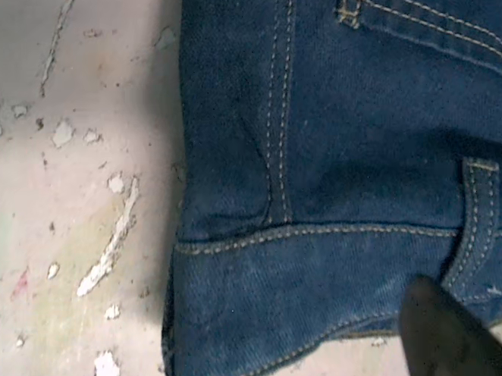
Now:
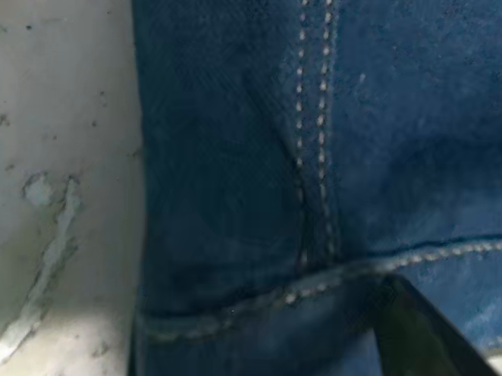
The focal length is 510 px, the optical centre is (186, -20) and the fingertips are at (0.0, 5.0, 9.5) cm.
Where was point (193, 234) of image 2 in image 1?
[209, 197]
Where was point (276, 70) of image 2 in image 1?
[256, 113]
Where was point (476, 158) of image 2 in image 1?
[374, 174]
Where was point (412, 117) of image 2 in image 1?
[336, 149]
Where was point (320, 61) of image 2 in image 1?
[280, 110]
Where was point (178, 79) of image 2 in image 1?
[203, 114]
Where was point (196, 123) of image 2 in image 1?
[212, 139]
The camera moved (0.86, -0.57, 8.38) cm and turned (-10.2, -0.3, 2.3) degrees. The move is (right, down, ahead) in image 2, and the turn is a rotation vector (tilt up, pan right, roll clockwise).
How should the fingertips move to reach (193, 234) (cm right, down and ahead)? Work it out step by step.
Same point in image 1: (209, 197)
Lens distortion: small
Corrected for the turn = (209, 197) rotated by (10.2, 0.3, -2.3) degrees = (217, 95)
Parallax in y = 95 - 234 = -139 px
Pixels from centre = 95 - (-20) = 115 px
Depth = (focal length × move down - pixels from centre × move ahead) / parallax = (510 × (-0.57) - 115 × 8.38) / (-139) = (-290.7 - 963.7) / (-139) = -1254.4 / (-139) = 9.0 cm
Right of the camera ≈ 0.1 cm
Down from the camera ≈ 4.2 cm
From the fingertips = (right, down, depth) - fingertips = (0.1, 4.2, 9.0) - (0.0, 5.0, 9.5) = (0.1, -0.8, -0.5) cm
Is that point where the fingertips would close? yes
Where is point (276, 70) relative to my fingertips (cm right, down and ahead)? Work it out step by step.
Same point in image 1: (256, 113)
Lens distortion: small, but non-square pixels can throw off triangulation
Depth by eye ≈ 9.8 cm
Right of the camera = (x - centre x) × depth / focal length = (276 - 186) × 9.8 / 510 = 1.7 cm
Down from the camera = (y - centre y) × depth / focal length = (70 - (-20)) × 9.8 / 510 = 1.7 cm
From the fingertips = (right, down, depth) - fingertips = (1.7, 1.7, 9.8) - (0.0, 5.0, 9.5) = (1.7, -3.3, 0.3) cm
Is that point where the fingertips would close? no
